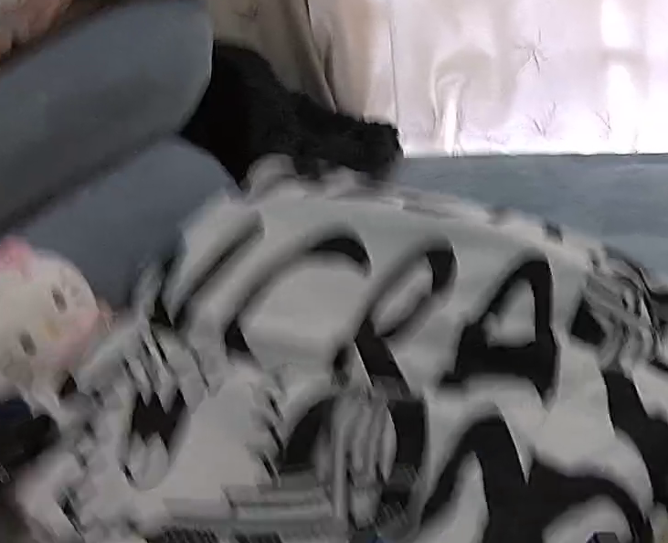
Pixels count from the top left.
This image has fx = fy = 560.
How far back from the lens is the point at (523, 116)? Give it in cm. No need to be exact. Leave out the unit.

106

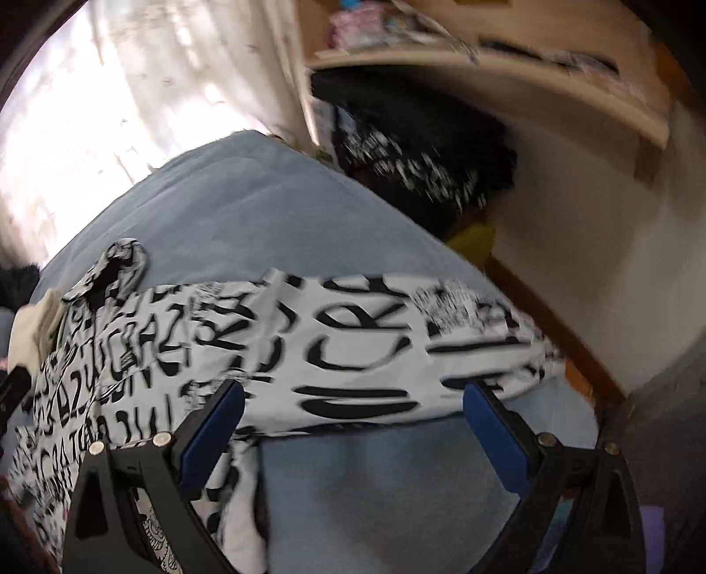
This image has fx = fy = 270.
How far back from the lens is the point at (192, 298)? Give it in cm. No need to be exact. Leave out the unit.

36

